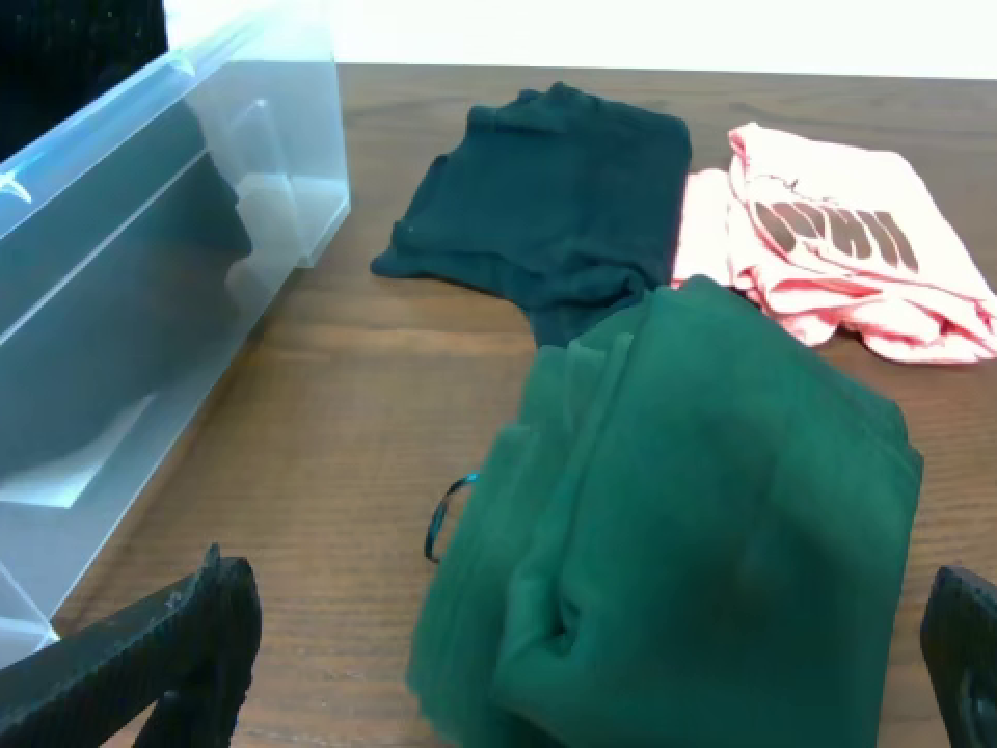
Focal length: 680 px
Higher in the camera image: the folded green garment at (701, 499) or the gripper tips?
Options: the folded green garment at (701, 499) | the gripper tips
the folded green garment at (701, 499)
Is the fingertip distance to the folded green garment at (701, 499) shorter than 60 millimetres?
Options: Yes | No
No
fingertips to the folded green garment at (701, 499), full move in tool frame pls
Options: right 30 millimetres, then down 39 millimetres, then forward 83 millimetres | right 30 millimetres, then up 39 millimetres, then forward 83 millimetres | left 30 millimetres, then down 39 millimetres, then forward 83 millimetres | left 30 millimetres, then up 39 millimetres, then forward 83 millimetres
right 30 millimetres, then down 39 millimetres, then forward 83 millimetres
